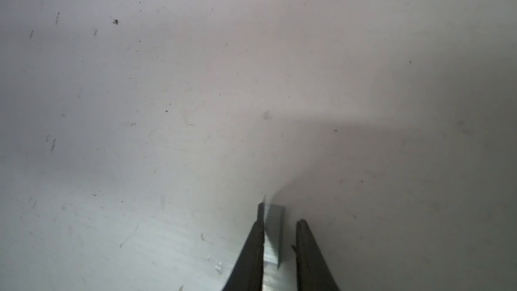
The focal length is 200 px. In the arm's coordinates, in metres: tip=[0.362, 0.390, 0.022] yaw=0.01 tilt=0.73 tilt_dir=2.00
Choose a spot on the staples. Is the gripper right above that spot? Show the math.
Staples: at (275, 228)
Where the gripper would land: (282, 226)
Offset right in the image ≈ -0.004 m
Offset up in the image ≈ -0.001 m
Image right, in the arm's axes = (cos(yaw), sin(yaw)) = (cos(0.01), sin(0.01)) = (1.000, 0.010)
Image up, in the arm's axes = (-sin(yaw), cos(yaw)) = (-0.010, 1.000)
Move = offset right * image right + offset up * image up = -0.004 * (1.000, 0.010) + (-0.001) * (-0.010, 1.000) = (-0.004, -0.001) m
New position = tip + move = (0.362, 0.390) + (-0.004, -0.001) = (0.358, 0.389) m
Distance to move = sqrt((-0.004)^2 + (-0.001)^2) = 0.004 m
Lined up (within 0.02 m)? 0.004 < 0.02, so yes
